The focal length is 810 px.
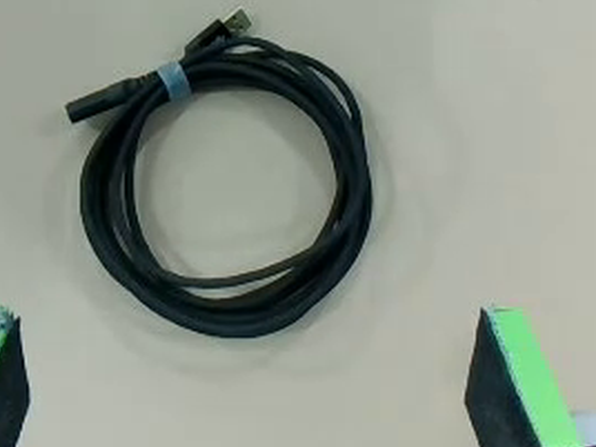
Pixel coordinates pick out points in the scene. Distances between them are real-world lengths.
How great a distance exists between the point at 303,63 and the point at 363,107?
0.04 meters

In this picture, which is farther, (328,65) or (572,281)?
(328,65)

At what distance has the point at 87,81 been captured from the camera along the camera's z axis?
38.1cm

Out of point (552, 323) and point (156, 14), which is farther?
point (156, 14)

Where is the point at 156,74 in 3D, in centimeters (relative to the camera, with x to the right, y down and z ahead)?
(-6.5, -6.9, 36.3)

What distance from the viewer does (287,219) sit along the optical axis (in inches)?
14.36

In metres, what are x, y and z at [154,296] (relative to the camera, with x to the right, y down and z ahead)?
(-0.062, 0.033, 0.345)

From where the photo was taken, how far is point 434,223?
362mm

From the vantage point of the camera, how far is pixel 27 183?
0.37 metres

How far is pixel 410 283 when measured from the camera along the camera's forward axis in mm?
358

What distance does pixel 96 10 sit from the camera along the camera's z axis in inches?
15.28

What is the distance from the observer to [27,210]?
37.0cm

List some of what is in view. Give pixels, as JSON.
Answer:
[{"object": "coiled cable", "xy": [227, 176]}]

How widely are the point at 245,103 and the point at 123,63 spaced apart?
6.5cm

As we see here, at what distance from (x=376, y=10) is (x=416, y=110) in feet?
0.18

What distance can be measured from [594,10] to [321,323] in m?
0.21

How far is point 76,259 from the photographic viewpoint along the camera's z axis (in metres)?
0.36
